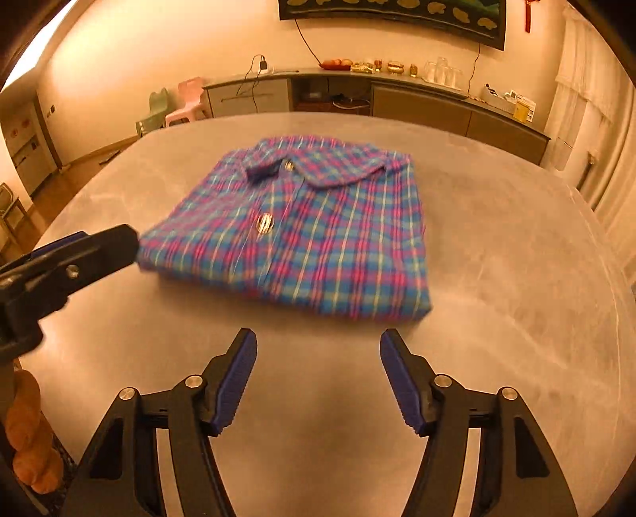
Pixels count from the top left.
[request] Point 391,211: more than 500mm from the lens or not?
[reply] no
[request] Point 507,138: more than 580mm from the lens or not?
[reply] yes
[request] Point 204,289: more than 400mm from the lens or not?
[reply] no
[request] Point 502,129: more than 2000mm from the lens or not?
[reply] no
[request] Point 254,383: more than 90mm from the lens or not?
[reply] yes
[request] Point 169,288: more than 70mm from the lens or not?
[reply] yes
